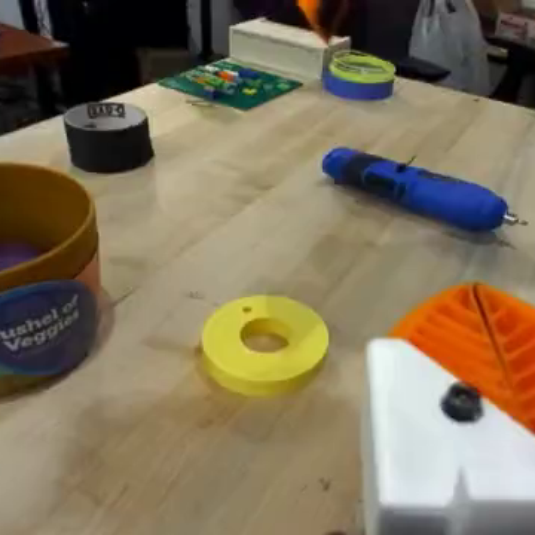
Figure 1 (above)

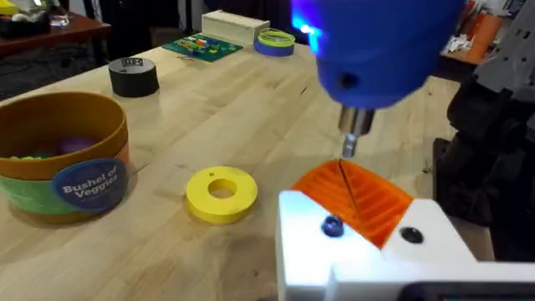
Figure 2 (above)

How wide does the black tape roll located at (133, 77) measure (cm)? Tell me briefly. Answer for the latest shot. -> Just about 8.4cm.
